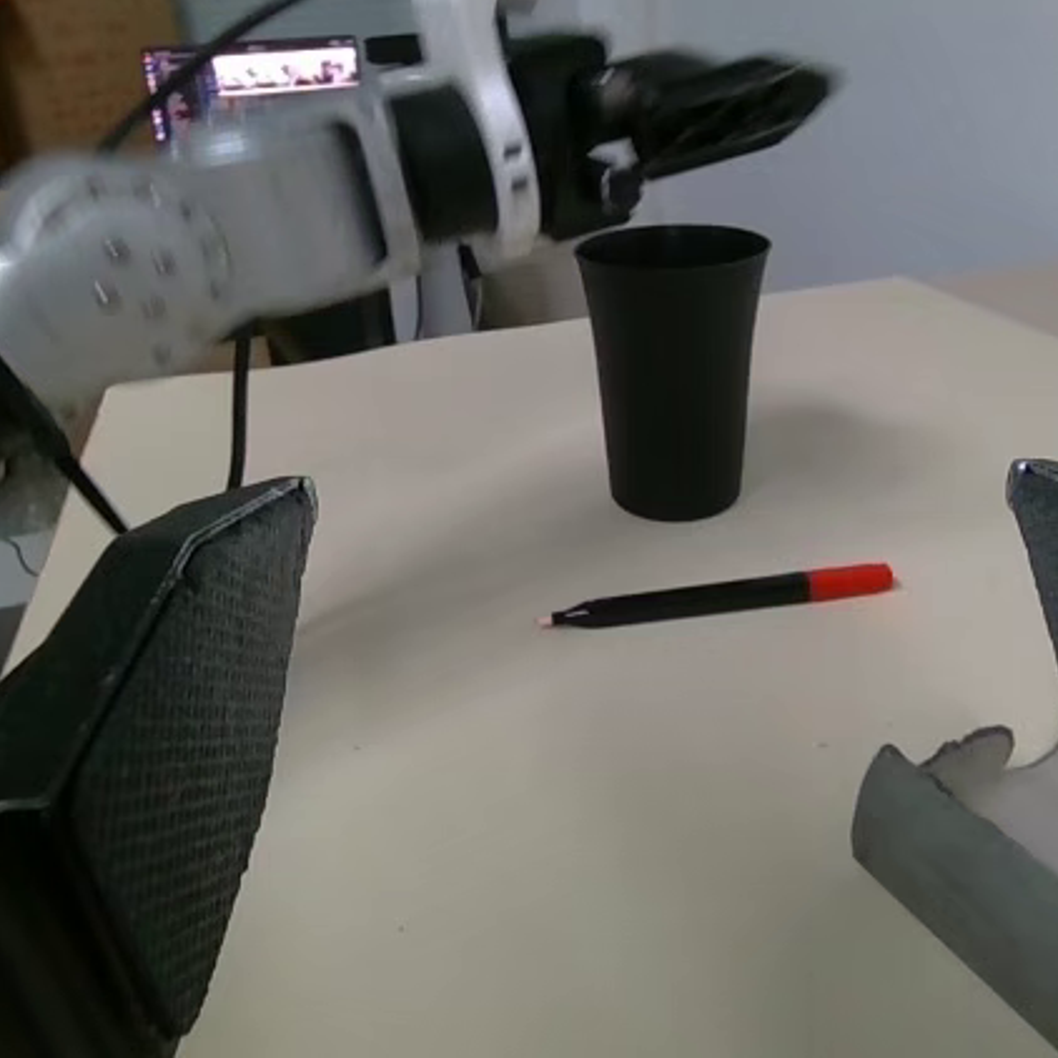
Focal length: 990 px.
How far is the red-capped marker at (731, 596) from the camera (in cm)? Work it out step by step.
Actual size: about 13.3 cm
Edge pixels: (539, 620), (893, 576)
Apparent size = sqrt((893 - 539)^2 + (620 - 576)^2) = 357 px
Depth = focal length * actual size / apparent size = 990 * 13.3 / 357 = 36.9 cm
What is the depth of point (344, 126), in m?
0.271
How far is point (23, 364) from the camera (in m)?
0.239
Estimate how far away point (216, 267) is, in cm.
25.6
